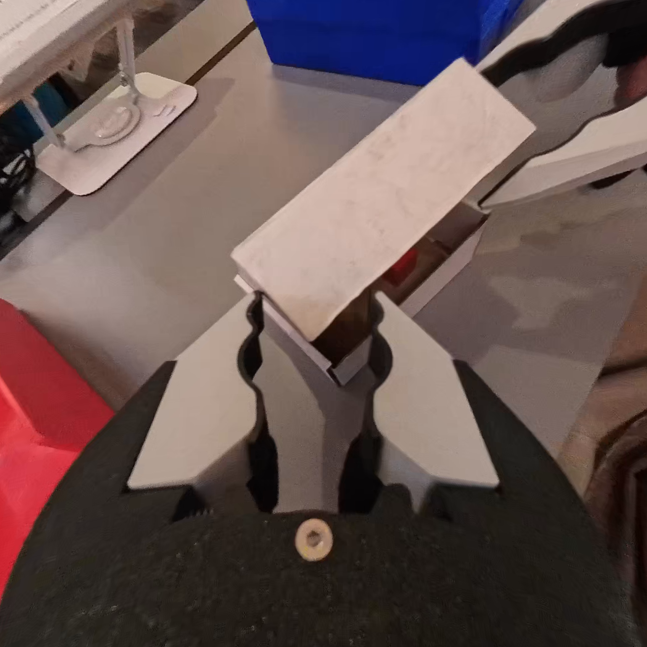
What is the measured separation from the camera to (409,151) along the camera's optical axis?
144 millimetres

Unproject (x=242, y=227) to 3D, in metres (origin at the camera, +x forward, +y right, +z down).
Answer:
(0.321, -0.086, -0.100)

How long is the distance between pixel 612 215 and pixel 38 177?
0.676m

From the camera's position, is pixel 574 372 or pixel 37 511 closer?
pixel 574 372

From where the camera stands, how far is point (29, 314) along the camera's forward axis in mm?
329

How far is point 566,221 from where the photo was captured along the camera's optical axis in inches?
10.03

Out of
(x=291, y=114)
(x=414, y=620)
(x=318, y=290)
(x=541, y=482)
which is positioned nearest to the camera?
(x=414, y=620)

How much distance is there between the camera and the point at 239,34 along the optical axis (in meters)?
0.491

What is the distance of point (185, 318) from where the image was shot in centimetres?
28.8

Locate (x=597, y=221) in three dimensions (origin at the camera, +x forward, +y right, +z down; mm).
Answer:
(250, 218, -82)

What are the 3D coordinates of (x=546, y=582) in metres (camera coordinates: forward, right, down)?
(0.048, 0.035, 0.041)

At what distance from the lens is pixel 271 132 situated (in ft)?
1.231

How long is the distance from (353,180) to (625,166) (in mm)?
116

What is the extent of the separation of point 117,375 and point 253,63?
46.3cm

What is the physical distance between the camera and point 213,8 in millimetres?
547

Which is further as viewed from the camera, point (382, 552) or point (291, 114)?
point (291, 114)

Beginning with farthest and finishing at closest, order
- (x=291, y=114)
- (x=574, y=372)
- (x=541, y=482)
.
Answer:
(x=291, y=114), (x=574, y=372), (x=541, y=482)

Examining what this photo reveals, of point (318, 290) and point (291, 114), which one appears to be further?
point (291, 114)

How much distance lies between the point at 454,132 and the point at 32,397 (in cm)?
27.2

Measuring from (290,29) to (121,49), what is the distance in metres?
0.222

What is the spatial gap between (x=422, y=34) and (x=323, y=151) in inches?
5.54

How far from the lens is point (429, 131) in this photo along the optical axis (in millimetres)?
146

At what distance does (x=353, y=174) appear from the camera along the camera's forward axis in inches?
5.54
